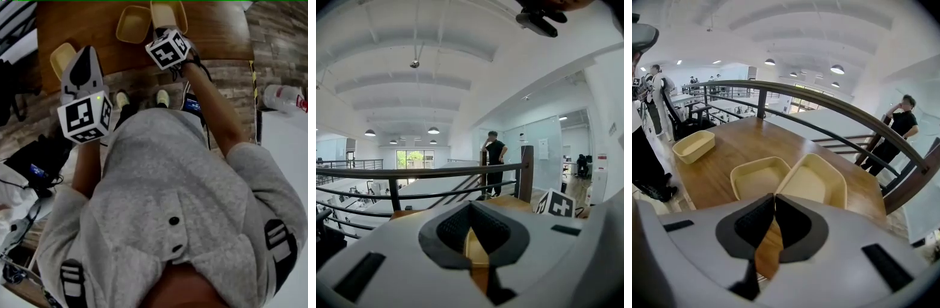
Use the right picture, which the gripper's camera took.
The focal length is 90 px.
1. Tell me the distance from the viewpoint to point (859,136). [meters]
1.751m
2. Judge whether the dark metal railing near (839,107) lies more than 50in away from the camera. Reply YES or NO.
NO
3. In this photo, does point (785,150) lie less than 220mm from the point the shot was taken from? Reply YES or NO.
NO
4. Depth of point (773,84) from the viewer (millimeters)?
610mm
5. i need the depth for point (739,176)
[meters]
0.248m
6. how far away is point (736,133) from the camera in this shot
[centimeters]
43.7cm
